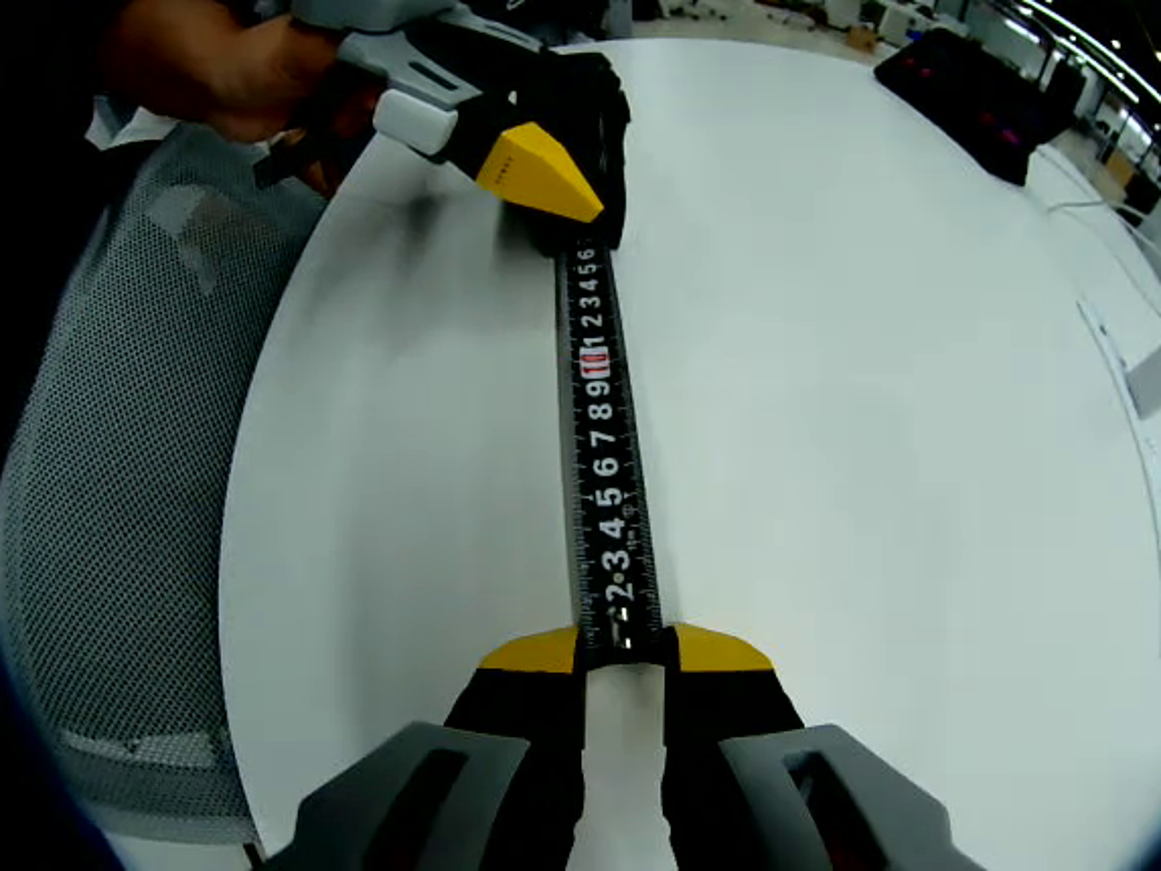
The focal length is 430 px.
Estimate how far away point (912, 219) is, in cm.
20.6
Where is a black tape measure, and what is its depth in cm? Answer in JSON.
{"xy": [618, 616], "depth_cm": 10.7}
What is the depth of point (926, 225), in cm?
20.4
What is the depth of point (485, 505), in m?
0.15
